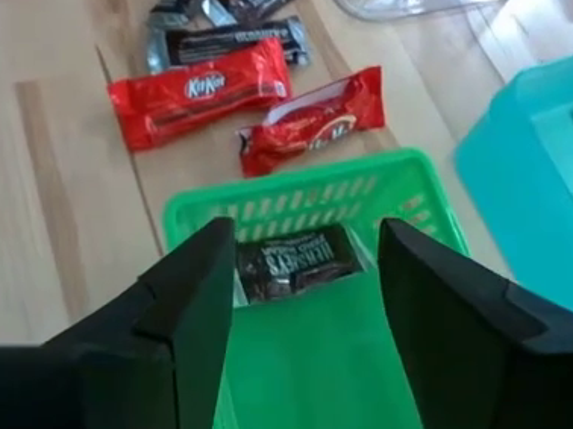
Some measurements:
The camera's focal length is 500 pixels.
Prompt: What's the camera depth reading for the green basket seen at (x=319, y=346)? (in inches) Reply in plain English.
Response: The green basket seen at (x=319, y=346) appears at a camera distance of 8.8 inches.

Prompt: Would the tool's pointing direction hit within 2 inches of the green basket seen at (x=319, y=346)?
Response: no

